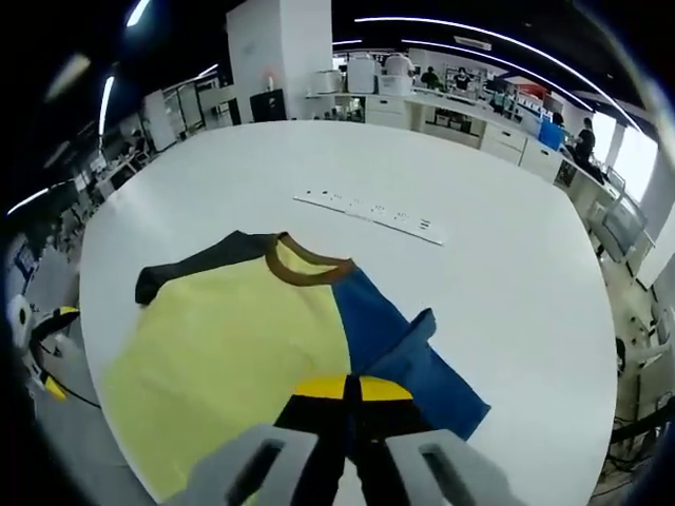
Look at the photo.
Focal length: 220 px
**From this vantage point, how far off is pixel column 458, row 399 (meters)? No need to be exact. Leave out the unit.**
0.17

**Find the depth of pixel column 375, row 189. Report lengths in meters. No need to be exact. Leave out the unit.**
0.42

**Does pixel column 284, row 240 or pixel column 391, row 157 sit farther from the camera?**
pixel column 391, row 157

